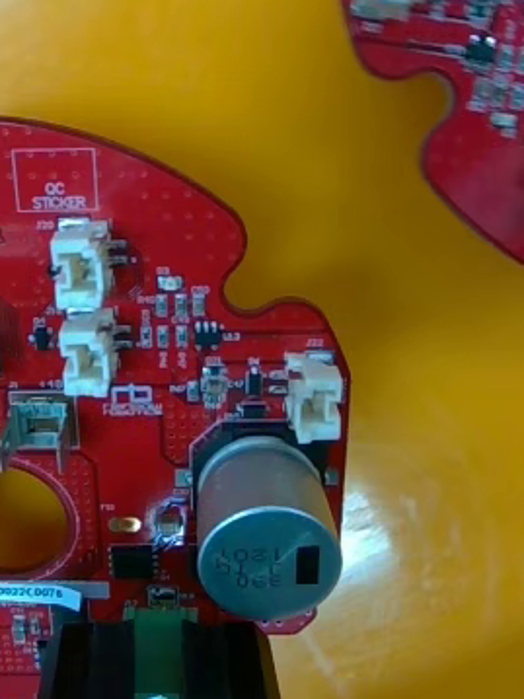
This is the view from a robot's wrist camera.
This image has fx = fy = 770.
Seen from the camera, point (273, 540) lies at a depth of 0.089 metres.
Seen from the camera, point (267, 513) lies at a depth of 0.088 metres.
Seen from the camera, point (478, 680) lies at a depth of 0.140 metres.
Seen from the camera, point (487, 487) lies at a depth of 0.126 metres.
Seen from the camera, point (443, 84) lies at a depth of 0.092 metres.
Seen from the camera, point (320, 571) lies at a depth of 0.092 metres.
